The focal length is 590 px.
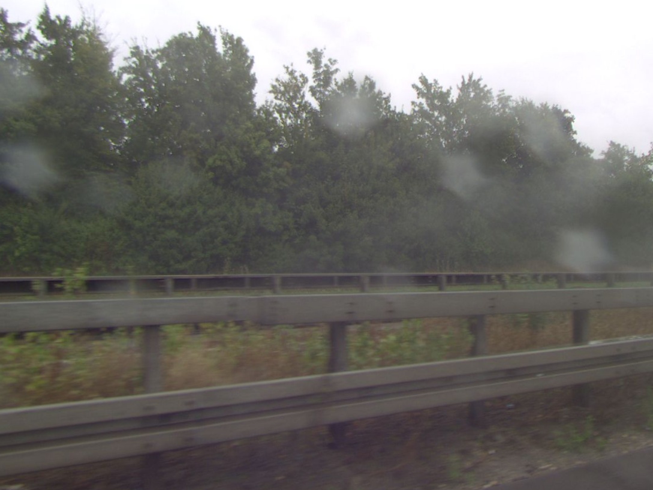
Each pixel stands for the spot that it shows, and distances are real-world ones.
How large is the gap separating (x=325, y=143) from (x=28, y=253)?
18.0 metres

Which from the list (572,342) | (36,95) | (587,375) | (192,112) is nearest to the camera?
(587,375)

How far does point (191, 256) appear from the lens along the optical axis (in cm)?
2742

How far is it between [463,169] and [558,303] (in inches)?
1361

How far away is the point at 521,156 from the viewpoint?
148ft

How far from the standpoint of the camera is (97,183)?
94.7 feet

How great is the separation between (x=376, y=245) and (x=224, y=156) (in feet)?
31.8

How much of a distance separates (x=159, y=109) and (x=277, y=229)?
8503 mm

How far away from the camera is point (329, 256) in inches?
1229

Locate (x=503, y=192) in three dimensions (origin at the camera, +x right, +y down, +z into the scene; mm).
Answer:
(12655, -3617, 41931)

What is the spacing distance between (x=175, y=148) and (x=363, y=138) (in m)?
12.2

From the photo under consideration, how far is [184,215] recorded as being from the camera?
1092 inches

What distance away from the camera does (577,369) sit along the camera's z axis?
4.98 m

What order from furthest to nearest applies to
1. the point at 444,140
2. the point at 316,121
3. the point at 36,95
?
the point at 444,140
the point at 316,121
the point at 36,95

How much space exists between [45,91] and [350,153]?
55.3ft

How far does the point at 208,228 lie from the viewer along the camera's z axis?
28.2 metres

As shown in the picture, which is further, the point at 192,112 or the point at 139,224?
the point at 192,112

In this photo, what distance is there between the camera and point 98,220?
27.5 m

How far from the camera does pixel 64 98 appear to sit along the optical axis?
1126 inches

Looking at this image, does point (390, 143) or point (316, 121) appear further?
point (390, 143)

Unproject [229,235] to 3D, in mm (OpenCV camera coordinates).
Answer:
(-4770, -467, 29049)

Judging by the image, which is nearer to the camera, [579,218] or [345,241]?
[345,241]

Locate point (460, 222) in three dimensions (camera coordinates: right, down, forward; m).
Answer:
(8.36, -1.34, 36.61)
